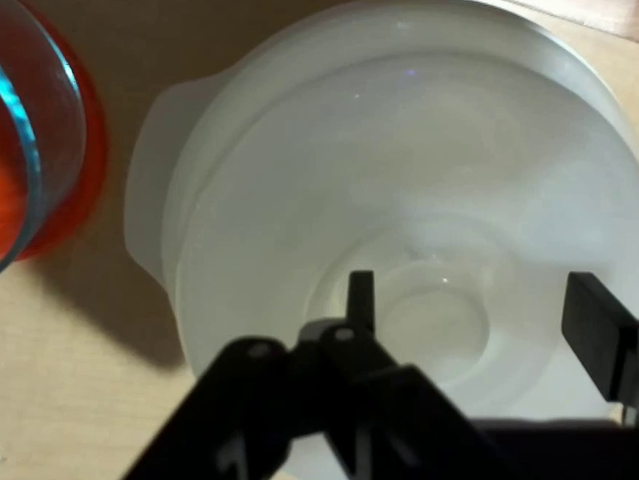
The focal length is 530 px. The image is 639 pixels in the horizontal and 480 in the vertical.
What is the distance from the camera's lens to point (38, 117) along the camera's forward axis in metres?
0.227

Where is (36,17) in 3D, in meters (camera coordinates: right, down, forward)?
(-0.135, -0.107, 0.272)

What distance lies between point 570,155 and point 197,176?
4.71 inches

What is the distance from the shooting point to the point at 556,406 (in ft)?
0.624

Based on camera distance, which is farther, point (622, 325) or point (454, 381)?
point (454, 381)

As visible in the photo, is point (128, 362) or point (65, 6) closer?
point (65, 6)

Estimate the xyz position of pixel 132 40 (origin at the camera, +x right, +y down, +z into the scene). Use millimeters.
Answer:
(-93, -101, 281)

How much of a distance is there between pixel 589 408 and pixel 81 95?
0.881ft

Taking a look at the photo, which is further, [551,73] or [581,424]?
[551,73]

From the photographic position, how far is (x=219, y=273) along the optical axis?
0.178 meters

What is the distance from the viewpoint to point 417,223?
0.166 metres

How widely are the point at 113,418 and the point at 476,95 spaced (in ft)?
1.074

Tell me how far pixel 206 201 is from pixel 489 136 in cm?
8.9

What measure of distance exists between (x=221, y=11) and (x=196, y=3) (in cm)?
1.3

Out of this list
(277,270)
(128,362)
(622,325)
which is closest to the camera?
(622,325)

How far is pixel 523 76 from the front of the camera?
0.154m

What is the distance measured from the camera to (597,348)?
0.134 metres

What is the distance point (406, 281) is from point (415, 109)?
55 mm

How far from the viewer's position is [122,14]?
0.277 m

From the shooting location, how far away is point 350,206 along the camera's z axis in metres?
0.165

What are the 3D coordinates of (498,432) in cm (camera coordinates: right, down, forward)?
(3.2, 3.4, 9.2)

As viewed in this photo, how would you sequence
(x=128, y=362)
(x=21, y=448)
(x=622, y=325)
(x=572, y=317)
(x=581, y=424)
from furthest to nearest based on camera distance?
1. (x=21, y=448)
2. (x=128, y=362)
3. (x=572, y=317)
4. (x=622, y=325)
5. (x=581, y=424)

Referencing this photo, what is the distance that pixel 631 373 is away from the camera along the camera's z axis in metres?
0.119
